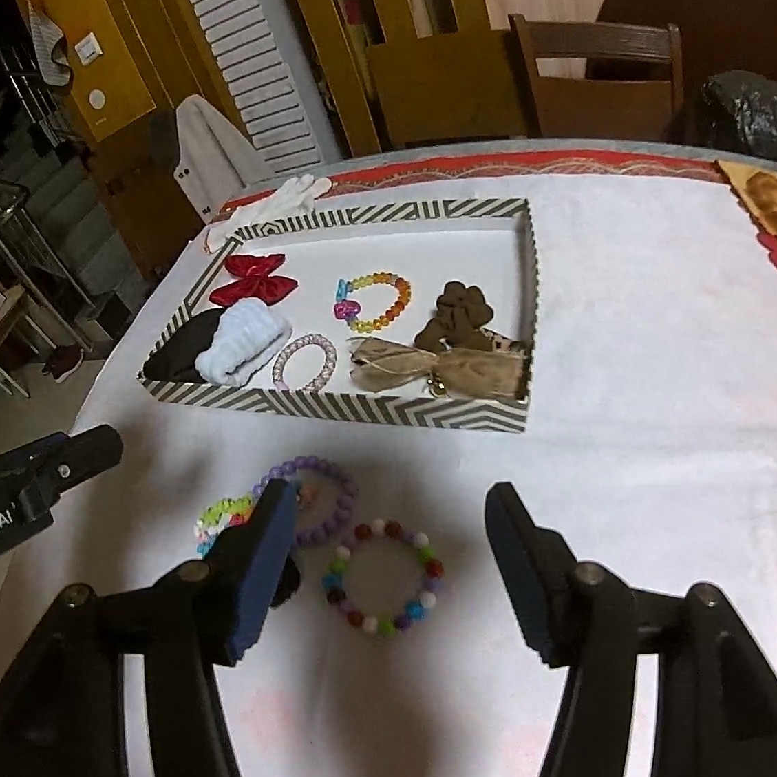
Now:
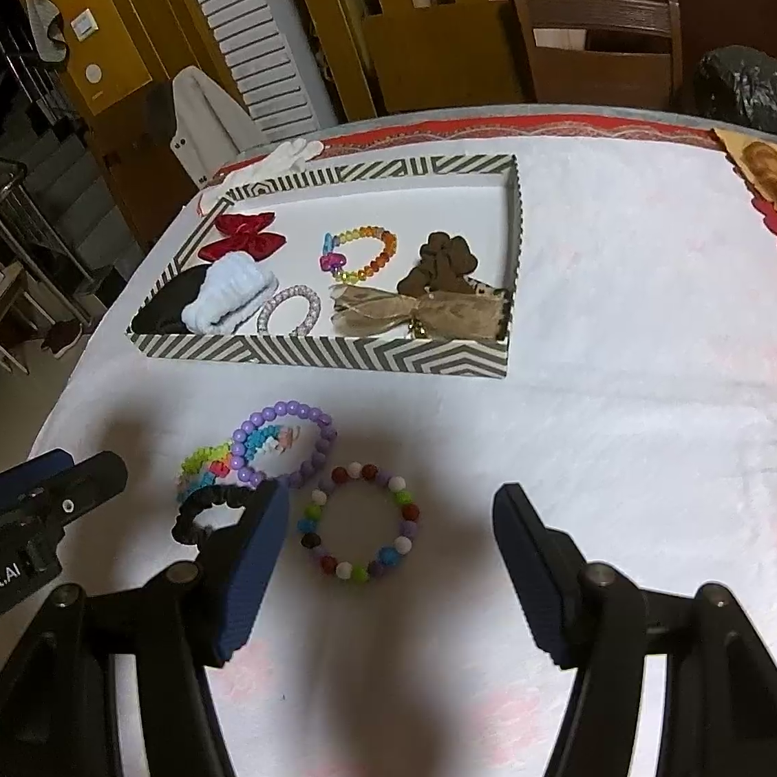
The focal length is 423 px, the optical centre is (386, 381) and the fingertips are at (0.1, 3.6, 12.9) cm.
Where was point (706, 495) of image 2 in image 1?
[718, 538]
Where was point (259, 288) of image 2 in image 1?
[274, 337]
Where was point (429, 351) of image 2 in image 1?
[451, 409]
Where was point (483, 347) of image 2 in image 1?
[504, 406]
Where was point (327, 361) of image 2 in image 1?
[347, 416]
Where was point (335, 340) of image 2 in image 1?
[356, 397]
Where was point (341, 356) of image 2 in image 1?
[361, 412]
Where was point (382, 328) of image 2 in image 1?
[401, 382]
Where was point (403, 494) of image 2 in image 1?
[427, 550]
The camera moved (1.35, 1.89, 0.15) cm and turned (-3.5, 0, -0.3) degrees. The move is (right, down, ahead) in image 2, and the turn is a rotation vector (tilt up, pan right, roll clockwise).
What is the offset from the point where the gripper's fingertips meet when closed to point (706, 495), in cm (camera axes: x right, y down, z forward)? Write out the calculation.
Match in image 1: (718, 538)
Lens distortion: too large to triangulate
Estimated depth ≈ 17.9 cm
Right of the camera ≈ 17.8 cm
Down from the camera ≈ 6.3 cm
From the fingertips = (right, down, depth) − fingertips = (17.8, 6.3, 17.9) − (0.1, 3.6, 12.9) = (17.7, 2.7, 5.0) cm
Between the fingers? no
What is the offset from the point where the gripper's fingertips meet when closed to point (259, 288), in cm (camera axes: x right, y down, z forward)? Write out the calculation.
Match in image 1: (274, 337)
Lens distortion: too large to triangulate
Estimated depth ≈ 33.4 cm
Right of the camera ≈ -10.6 cm
Down from the camera ≈ -7.7 cm
From the fingertips = (right, down, depth) − fingertips = (-10.6, -7.7, 33.4) − (0.1, 3.6, 12.9) = (-10.7, -11.3, 20.5) cm
Between the fingers? no
